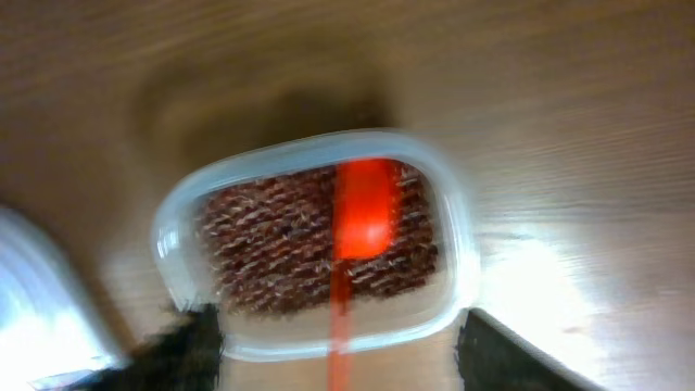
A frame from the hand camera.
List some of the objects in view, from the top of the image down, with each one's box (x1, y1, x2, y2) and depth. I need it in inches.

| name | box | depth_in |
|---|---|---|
| clear plastic container | [152, 131, 480, 362] | 7.8 |
| red spoon | [329, 159, 400, 391] | 7.5 |
| brown granular food | [198, 162, 438, 315] | 8.2 |

